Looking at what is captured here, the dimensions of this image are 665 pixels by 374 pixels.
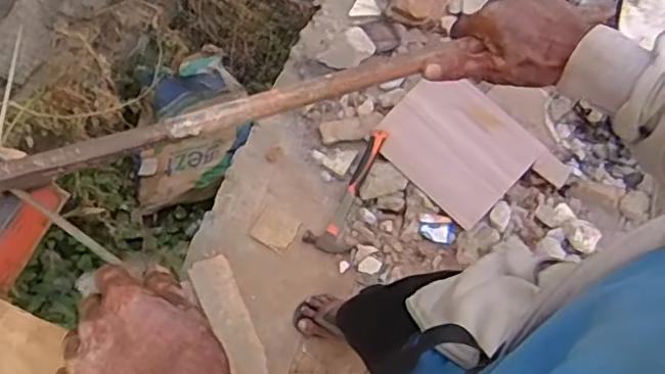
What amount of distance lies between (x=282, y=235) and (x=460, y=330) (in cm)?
106.4

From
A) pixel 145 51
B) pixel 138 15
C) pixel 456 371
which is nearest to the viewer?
pixel 456 371

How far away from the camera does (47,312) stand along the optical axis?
1749 millimetres

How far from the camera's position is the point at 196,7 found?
218.5 cm

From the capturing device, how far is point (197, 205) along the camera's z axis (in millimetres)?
1992

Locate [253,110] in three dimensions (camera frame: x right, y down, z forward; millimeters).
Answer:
(-65, -62, 521)

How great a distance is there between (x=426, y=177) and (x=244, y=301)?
0.522 m

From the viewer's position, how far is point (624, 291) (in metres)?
0.308

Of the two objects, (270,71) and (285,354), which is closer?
(285,354)

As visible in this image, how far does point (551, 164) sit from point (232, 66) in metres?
1.116

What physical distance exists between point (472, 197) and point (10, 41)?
1.208 metres

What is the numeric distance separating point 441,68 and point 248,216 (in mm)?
1059

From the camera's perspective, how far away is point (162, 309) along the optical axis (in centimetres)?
39.4

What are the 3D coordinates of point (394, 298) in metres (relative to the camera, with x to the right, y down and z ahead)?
(0.087, 0.157, 0.896)

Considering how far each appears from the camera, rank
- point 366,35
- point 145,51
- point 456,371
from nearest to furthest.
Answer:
point 456,371
point 366,35
point 145,51

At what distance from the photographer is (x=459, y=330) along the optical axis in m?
0.489

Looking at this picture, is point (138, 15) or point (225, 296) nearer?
point (225, 296)

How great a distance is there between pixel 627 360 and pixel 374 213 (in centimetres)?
127.5

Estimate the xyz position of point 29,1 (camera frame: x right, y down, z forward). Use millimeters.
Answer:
(-772, -473, 1629)

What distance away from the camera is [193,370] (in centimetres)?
37.6

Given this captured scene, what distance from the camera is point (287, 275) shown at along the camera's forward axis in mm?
1490

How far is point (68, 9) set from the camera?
171.7 centimetres

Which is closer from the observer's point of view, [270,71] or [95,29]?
[95,29]
